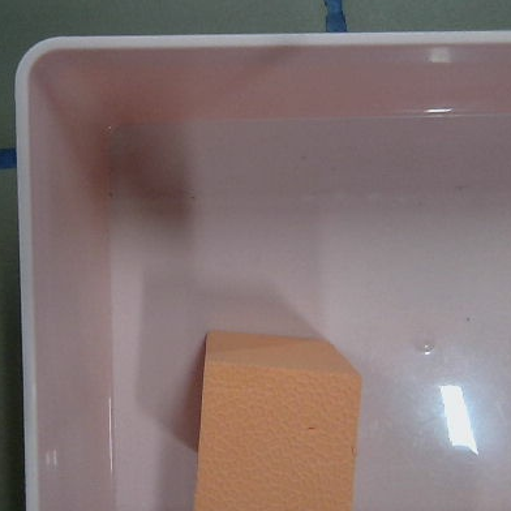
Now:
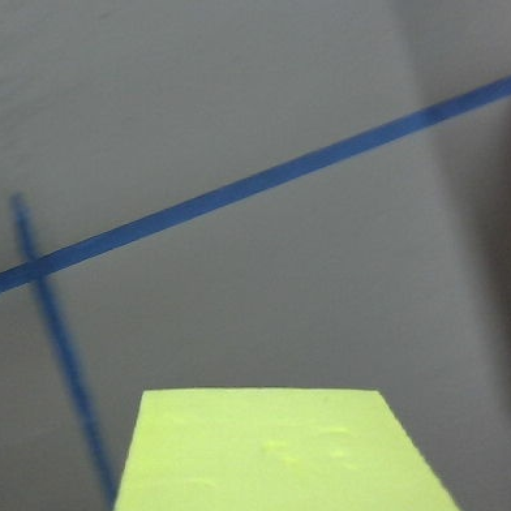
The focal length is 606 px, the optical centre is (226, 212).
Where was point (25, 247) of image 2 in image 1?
out of view
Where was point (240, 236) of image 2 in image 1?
out of view
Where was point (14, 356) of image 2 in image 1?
out of view
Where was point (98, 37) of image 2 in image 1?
out of view
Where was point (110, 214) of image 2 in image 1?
out of view
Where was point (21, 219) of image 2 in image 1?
out of view
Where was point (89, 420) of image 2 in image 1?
out of view
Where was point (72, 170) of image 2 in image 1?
out of view
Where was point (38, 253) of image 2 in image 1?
out of view
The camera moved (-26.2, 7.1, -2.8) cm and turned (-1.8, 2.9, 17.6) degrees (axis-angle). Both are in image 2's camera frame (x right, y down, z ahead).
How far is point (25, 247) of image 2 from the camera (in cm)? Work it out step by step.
Same point in image 1: out of view, so can't triangulate
Estimated depth ~ 30.6 cm
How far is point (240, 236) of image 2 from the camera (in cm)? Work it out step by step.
Same point in image 1: out of view, so can't triangulate
Estimated depth ~ 31.3 cm
